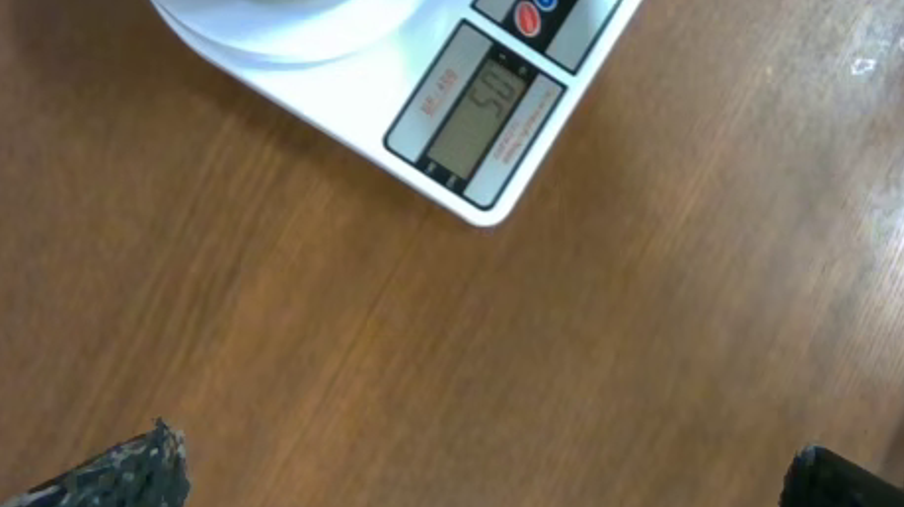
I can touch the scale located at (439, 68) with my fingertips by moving 2 cm left, 2 cm up and 21 cm forward.
